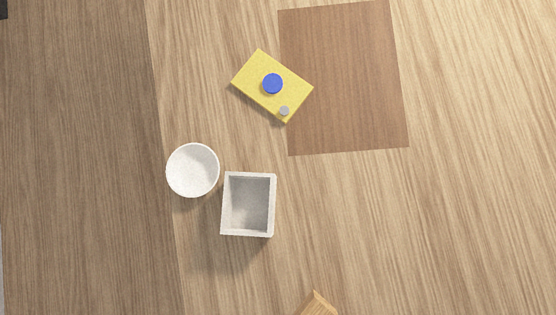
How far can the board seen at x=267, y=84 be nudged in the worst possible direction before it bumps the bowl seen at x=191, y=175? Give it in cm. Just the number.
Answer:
12.5
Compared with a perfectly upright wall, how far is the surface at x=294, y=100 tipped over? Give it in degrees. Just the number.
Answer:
90
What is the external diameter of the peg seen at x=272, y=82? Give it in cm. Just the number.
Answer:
4.0
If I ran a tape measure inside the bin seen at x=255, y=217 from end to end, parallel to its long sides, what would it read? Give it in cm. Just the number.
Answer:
9.1
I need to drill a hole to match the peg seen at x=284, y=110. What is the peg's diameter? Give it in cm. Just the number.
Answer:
1.9
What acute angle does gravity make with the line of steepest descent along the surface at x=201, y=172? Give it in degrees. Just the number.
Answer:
90
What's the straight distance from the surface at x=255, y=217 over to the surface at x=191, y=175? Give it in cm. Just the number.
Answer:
14.5
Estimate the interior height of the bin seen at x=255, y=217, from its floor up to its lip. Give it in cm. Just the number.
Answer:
5.1
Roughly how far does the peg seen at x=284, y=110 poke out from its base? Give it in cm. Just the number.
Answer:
1.0
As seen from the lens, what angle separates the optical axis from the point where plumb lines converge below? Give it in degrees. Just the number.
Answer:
10
